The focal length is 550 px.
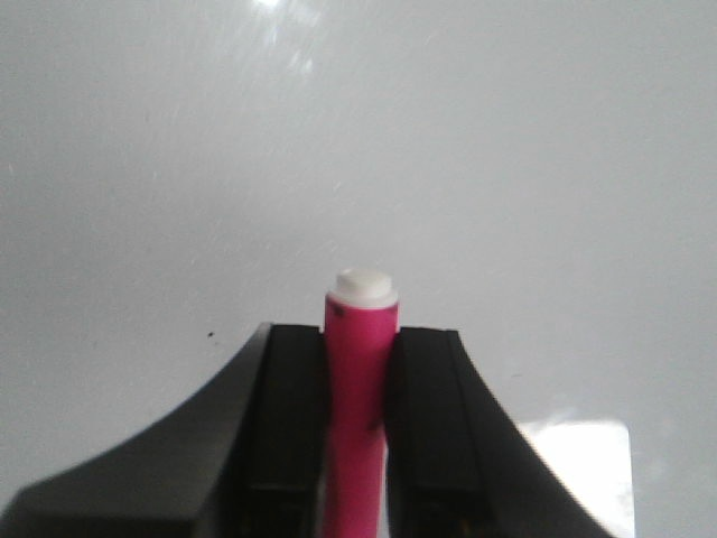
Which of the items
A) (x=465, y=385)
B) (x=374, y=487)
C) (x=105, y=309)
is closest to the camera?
(x=465, y=385)

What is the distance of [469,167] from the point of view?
0.677 feet

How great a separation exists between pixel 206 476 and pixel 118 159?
0.521 ft

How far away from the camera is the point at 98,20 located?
0.197 metres

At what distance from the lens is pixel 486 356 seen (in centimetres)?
20.5

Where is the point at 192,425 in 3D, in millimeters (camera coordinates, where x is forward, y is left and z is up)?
(80, 24, -26)

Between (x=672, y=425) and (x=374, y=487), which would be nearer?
(x=374, y=487)

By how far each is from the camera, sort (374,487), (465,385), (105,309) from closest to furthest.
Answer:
(465,385)
(374,487)
(105,309)

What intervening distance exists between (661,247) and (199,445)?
0.194m

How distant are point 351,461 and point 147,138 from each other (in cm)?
14.1

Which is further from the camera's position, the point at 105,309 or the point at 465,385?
the point at 105,309

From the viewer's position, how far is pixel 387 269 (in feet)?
0.668

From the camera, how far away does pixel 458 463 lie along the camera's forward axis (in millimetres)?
77

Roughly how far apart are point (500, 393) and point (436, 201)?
75 mm

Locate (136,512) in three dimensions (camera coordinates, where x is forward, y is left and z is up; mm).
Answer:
(61, 25, -30)

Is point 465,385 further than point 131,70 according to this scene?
No

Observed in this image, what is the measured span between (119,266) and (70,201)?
29mm

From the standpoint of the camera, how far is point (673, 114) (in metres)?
0.211

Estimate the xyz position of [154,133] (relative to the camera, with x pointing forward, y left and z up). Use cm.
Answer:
(19.9, 7.4, 4.0)

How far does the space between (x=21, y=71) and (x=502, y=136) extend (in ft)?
0.574

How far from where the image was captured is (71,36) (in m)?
0.197

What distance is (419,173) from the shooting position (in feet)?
0.673

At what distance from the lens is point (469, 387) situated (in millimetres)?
96
